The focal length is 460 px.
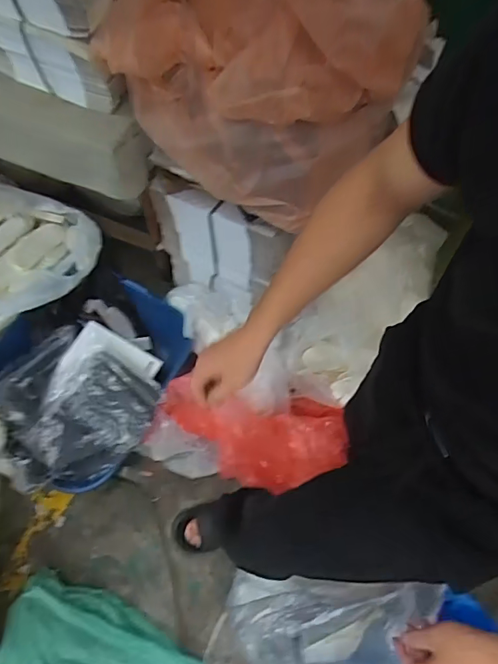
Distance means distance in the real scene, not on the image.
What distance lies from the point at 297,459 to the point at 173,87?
3.111 feet

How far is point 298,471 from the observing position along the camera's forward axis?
4.130 feet

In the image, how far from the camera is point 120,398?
4.067 ft

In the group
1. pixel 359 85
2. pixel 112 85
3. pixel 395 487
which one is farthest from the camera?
pixel 112 85

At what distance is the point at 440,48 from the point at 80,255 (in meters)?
1.122

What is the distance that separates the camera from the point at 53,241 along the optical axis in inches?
59.54

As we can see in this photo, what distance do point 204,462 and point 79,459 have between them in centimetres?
36.1

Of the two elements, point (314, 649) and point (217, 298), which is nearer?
point (314, 649)

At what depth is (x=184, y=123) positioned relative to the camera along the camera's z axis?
961 millimetres

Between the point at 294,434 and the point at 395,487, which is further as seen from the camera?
the point at 294,434

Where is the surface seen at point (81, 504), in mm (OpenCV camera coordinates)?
(-494, 508, 1355)

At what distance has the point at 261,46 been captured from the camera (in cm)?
86.0

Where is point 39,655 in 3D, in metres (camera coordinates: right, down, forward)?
(-0.472, 0.729, 1.036)

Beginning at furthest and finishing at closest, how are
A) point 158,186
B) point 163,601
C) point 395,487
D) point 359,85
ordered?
1. point 163,601
2. point 158,186
3. point 359,85
4. point 395,487

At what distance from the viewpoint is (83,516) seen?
133.7 cm

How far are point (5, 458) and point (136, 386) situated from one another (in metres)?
0.361

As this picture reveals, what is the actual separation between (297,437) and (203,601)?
1.713ft

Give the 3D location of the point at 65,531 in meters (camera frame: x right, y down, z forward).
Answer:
(-0.528, 0.572, 1.317)

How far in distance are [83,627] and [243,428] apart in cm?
61.6

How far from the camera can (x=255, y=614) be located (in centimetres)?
104.6

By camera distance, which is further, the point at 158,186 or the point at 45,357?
the point at 45,357

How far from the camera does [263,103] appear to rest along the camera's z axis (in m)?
0.842

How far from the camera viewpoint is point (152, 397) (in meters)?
1.280
